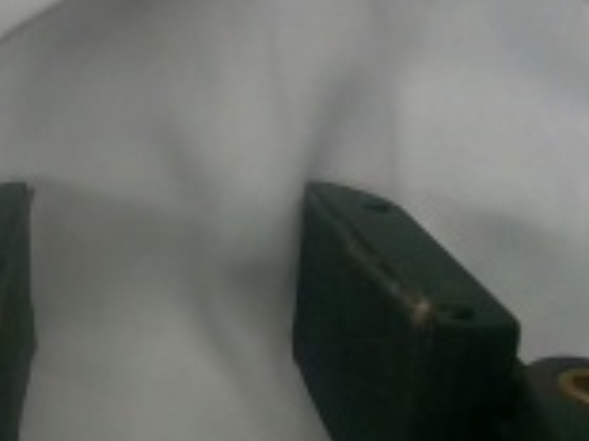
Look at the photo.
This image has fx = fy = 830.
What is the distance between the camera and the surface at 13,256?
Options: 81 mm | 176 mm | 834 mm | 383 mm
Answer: 81 mm
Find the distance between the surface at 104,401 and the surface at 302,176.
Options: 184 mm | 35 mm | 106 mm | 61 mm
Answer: 35 mm
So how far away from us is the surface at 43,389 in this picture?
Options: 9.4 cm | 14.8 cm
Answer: 9.4 cm
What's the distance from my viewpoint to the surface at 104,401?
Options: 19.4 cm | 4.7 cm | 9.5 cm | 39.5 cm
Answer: 9.5 cm
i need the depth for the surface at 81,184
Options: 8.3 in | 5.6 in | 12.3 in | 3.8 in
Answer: 3.8 in
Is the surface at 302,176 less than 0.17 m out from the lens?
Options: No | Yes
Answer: Yes
